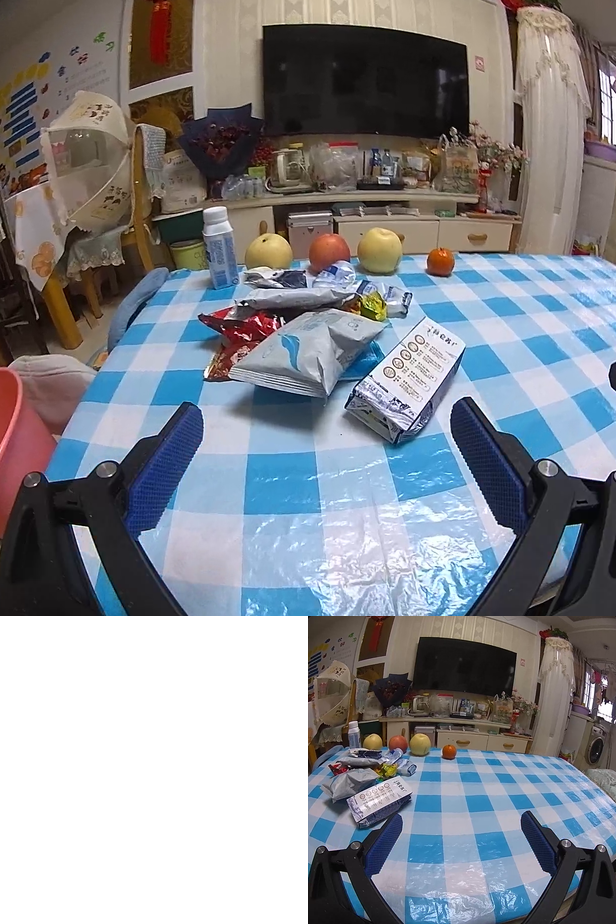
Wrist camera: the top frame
Question: i need the depth for the grey-blue bag at <311, 355>
I need it in cm.
Answer: 23.8 cm

Question: Not the length, the width: how wide is the red apple at <330, 253>, in cm?
Answer: 7.1 cm

Question: Need depth of the white-and-blue carton-like bag at <406, 386> from the camera. I need it in cm.
Answer: 24.8 cm

Question: Next: the blue-checked table at <381, 491> or the orange at <440, 261>, which is closer to the camera?
Answer: the blue-checked table

